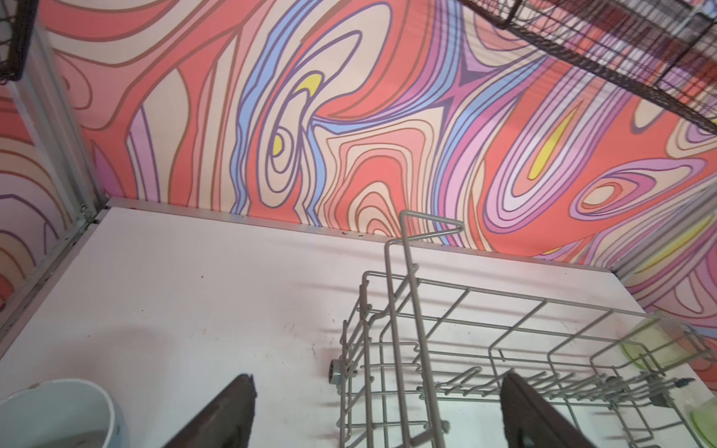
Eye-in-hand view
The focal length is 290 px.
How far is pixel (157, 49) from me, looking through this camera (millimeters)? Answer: 377
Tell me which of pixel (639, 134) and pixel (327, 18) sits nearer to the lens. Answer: pixel (327, 18)
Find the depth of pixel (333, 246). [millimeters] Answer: 529
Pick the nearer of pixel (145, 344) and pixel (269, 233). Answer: pixel (145, 344)
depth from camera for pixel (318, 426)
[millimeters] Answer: 331
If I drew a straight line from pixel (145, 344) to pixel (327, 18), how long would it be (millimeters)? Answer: 426
